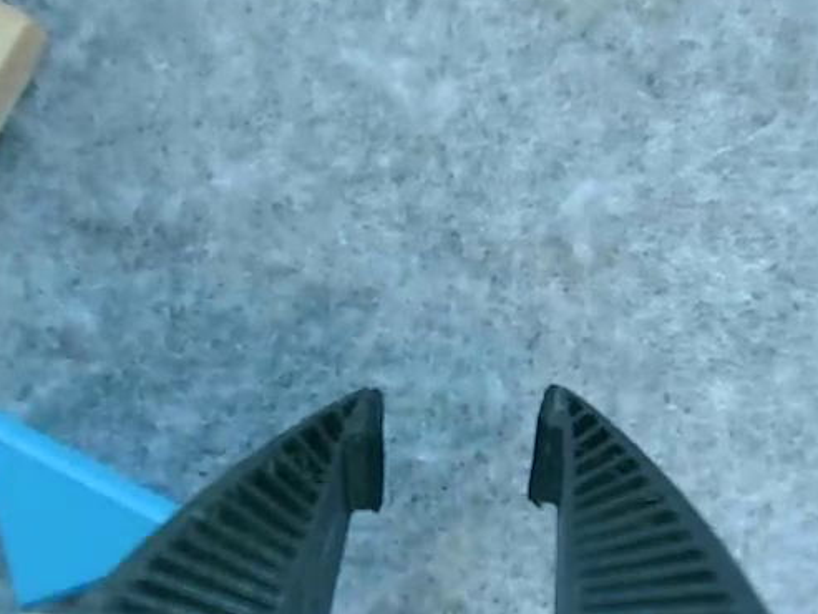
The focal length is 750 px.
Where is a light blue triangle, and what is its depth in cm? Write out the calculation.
Position in the image: (70, 518)
Edges: (11, 580), (79, 454)
Size in the image = sqrt((79 - 11)**2 + (580 - 454)**2) = 143 px
Actual size ~ 2.4 cm
Depth = focal length * actual size / size in the image = 750 * 2.4 / 143 = 12.6 cm
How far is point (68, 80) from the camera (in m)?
0.14
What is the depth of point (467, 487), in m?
0.13
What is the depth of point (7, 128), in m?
0.14
